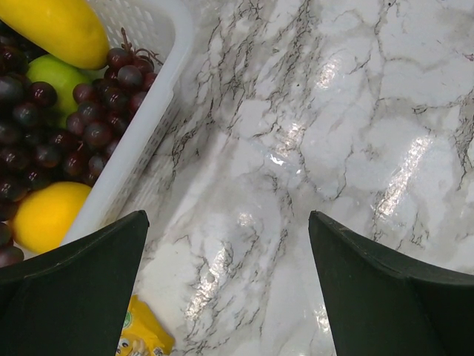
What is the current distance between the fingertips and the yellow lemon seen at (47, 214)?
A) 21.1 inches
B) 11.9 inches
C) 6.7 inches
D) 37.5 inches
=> C
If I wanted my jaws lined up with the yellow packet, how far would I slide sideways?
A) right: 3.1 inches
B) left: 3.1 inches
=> B
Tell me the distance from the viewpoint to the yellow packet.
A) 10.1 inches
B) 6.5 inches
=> A
